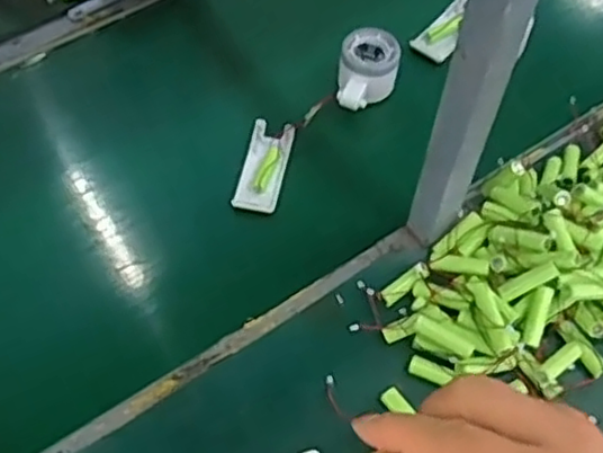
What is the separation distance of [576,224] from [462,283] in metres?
0.109

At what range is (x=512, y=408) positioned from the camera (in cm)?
29.1

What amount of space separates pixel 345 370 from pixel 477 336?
0.349 ft

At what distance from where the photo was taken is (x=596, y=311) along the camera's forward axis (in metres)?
0.607

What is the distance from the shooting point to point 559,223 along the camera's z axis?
0.617 m

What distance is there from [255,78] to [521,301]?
1.295 feet

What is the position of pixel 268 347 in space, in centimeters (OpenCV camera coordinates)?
(-2.7, 10.0, 61.9)

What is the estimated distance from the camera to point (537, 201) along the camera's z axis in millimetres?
658

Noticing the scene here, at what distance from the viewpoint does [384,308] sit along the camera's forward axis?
62.4 centimetres

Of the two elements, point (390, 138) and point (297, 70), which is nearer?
point (390, 138)

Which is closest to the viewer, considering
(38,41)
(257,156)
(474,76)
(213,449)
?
(474,76)

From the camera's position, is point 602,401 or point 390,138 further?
point 390,138

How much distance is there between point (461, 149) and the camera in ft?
1.855

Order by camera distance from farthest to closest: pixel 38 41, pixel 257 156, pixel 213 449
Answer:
pixel 38 41
pixel 257 156
pixel 213 449

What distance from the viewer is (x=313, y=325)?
2.078ft

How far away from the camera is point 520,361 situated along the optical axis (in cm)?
59.5

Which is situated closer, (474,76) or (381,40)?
(474,76)

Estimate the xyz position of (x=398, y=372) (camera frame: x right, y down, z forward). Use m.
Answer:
(0.077, 0.115, 0.599)

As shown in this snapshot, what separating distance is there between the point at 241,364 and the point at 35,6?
48.9 cm

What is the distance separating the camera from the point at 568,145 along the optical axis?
28.63 inches

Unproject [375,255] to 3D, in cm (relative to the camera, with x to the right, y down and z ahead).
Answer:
(6.6, 2.6, 67.5)

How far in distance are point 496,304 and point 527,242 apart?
65mm

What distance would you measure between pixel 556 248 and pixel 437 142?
13.6 cm
